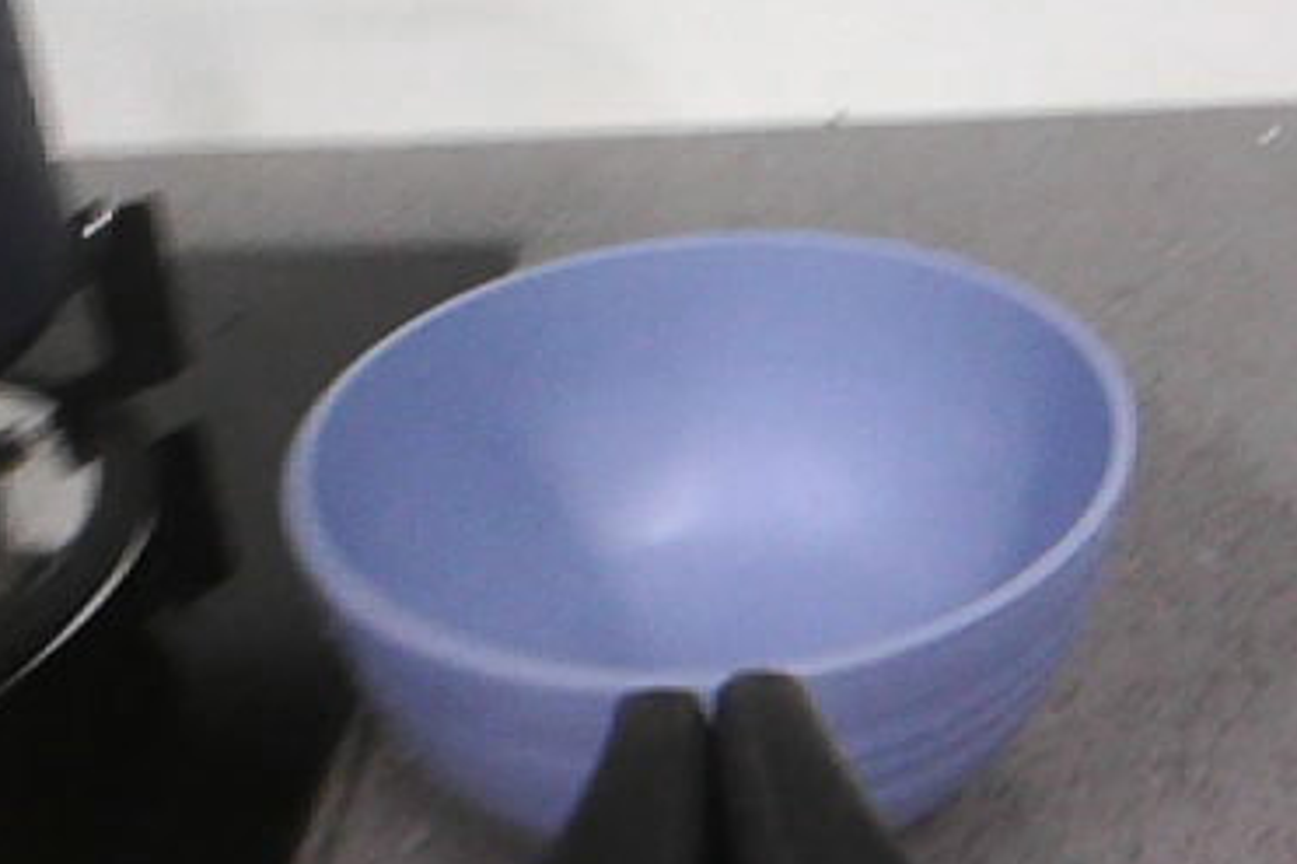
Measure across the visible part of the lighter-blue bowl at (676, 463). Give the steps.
Actual size ≈ 13.4 cm
Edge pixels: (292, 538), (1113, 522)
Size in the image = √((1113 − 292)² + (538 − 522)²) = 821 px
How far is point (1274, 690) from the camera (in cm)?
34.1
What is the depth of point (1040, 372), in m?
0.328
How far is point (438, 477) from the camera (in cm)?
35.1
